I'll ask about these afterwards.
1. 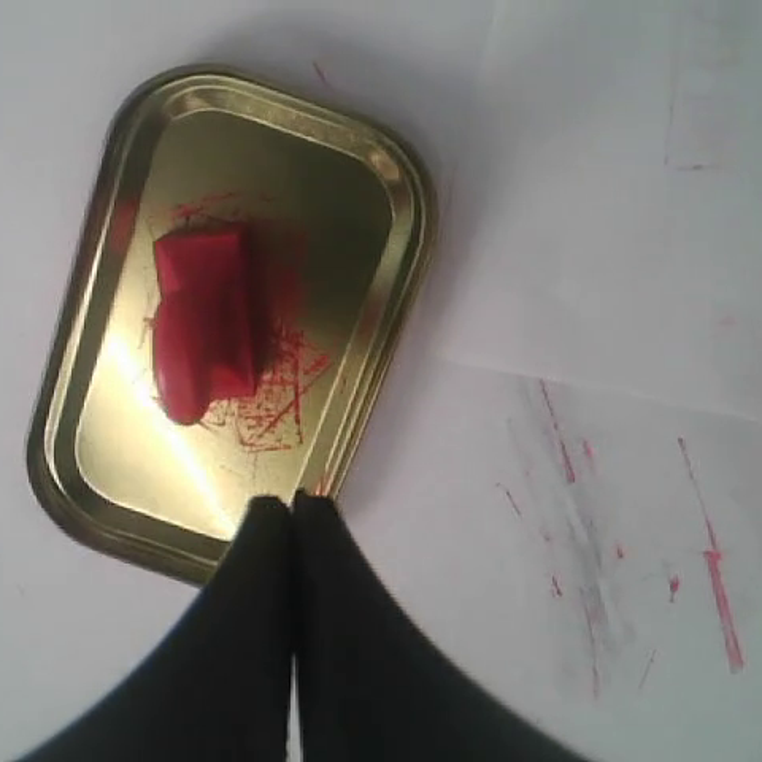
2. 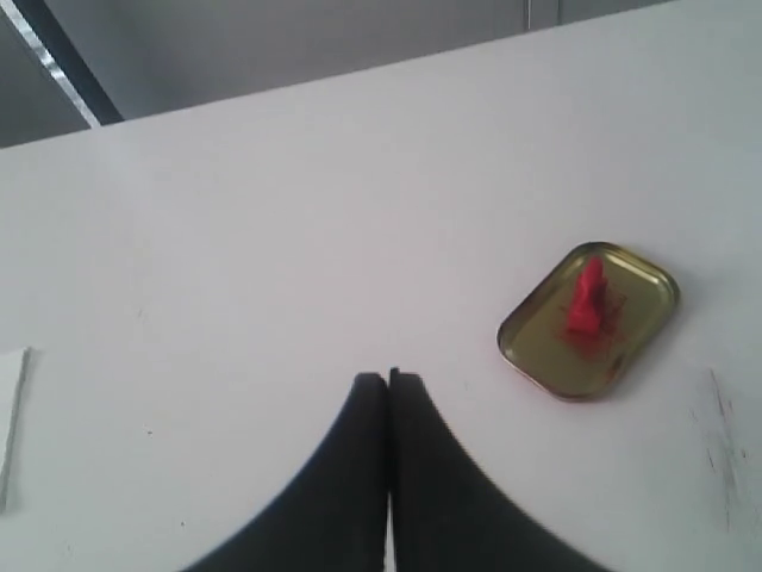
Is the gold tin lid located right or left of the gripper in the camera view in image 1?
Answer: Left
